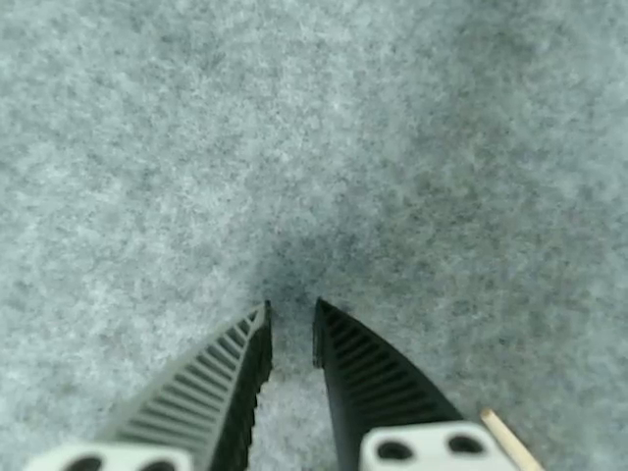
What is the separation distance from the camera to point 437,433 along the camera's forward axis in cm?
7.0

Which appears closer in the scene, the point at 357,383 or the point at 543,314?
the point at 357,383

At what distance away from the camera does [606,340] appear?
5.22 inches

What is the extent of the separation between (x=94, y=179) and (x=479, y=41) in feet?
0.332

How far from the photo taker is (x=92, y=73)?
4.13 inches

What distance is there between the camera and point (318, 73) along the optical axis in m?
0.109

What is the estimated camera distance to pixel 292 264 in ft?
0.389

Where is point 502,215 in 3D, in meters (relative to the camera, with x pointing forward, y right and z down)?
(0.121, 0.054, -0.004)

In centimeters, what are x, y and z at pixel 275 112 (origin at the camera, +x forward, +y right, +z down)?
(11.0, -0.7, -2.9)

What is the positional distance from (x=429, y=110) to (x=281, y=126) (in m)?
0.038

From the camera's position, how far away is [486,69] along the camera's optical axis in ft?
0.370

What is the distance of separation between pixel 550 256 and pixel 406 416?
73 mm

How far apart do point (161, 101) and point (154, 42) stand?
0.043 feet

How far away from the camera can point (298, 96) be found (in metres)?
0.110

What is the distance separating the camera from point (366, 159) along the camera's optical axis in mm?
114

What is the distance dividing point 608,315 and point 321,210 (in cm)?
9.3

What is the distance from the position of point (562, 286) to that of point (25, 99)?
0.488 ft

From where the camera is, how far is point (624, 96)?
0.118 metres

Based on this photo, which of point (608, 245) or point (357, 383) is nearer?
point (357, 383)

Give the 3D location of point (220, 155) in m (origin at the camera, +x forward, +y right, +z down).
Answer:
(0.111, -0.021, -0.019)
